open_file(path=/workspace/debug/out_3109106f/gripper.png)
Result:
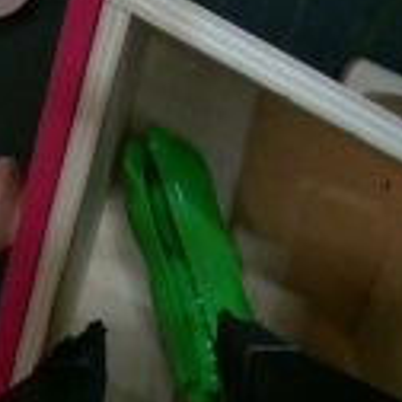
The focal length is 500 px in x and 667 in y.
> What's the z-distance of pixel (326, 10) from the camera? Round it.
The camera sees pixel (326, 10) at a depth of 19 cm.
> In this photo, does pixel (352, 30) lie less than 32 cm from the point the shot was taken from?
yes
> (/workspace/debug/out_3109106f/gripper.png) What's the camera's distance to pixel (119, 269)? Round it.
From the lens, pixel (119, 269) is about 19 cm away.
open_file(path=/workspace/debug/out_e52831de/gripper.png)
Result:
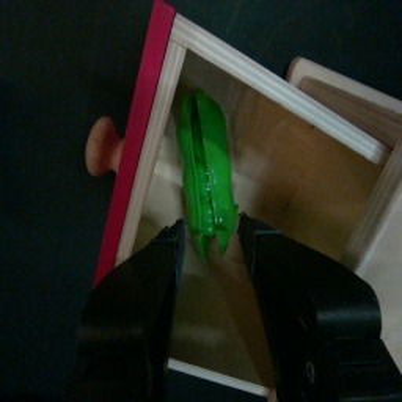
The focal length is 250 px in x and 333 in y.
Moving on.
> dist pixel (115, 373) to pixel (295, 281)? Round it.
The Euclidean distance from pixel (115, 373) to pixel (295, 281) measures 6 cm.
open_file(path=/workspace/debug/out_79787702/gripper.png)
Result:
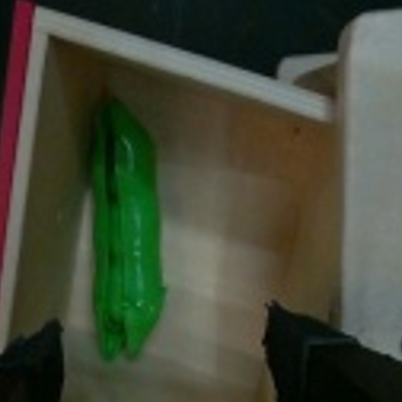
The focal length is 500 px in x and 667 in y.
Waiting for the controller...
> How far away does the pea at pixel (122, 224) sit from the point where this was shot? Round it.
The pea at pixel (122, 224) is at a depth of 23 cm.
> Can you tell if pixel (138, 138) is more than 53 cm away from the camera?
no
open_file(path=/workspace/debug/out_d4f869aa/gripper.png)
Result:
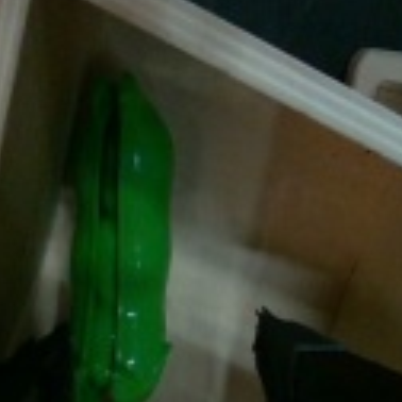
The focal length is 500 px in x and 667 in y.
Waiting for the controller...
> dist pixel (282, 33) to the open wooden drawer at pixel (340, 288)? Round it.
Taking depth into account, pixel (282, 33) and the open wooden drawer at pixel (340, 288) are 7 cm apart.
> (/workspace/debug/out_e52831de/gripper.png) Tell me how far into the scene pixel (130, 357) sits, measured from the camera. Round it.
Relative to the camera, pixel (130, 357) sits at a depth of 7 cm.
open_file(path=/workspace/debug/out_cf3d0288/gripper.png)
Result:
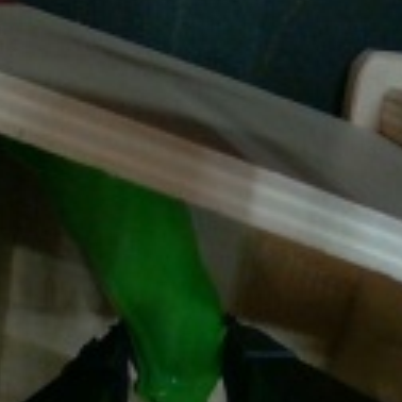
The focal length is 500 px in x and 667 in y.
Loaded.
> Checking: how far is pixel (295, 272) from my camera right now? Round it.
Pixel (295, 272) has a depth from the camera of 15 cm.
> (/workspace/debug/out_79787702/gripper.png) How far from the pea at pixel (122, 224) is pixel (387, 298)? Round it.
A string stretched from pixel (387, 298) to the pea at pixel (122, 224) would measure 12 cm.
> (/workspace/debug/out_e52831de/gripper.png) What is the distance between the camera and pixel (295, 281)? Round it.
In camera coordinates, pixel (295, 281) has a depth of 8 cm.
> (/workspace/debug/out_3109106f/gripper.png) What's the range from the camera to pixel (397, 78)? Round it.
The depth of pixel (397, 78) is 19 cm.
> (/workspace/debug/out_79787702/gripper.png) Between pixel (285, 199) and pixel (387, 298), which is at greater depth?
Between pixel (387, 298) and pixel (285, 199), the one that lies farther from the camera is pixel (285, 199).
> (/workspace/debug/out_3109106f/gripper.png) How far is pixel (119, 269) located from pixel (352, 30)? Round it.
The vector from pixel (119, 269) to pixel (352, 30) has a length of 11 cm.
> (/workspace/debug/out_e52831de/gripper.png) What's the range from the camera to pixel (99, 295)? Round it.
Pixel (99, 295) lies at roughly 8 cm from the camera.
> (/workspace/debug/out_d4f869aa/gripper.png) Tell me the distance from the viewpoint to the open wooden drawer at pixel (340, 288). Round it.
The range from the camera to the open wooden drawer at pixel (340, 288) is 19 cm.
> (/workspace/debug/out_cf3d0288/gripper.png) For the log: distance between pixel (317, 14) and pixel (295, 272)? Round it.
A string stretched from pixel (317, 14) to pixel (295, 272) would measure 5 cm.
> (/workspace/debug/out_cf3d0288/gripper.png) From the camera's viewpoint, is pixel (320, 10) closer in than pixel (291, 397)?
no
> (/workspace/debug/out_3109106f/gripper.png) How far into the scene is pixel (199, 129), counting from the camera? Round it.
Relative to the camera, pixel (199, 129) sits at a depth of 19 cm.
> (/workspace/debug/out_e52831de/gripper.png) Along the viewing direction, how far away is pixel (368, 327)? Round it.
The distance between the lens and pixel (368, 327) is 7 cm.
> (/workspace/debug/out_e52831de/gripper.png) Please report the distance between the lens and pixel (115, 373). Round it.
As far as I can tell, pixel (115, 373) is 7 cm from the camera.
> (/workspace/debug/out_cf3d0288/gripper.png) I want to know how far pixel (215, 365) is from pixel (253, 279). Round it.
A straight line from pixel (215, 365) to pixel (253, 279) would be 3 cm long.
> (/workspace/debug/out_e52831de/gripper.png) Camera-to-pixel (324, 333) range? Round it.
Looking through the camera, pixel (324, 333) is about 7 cm away.
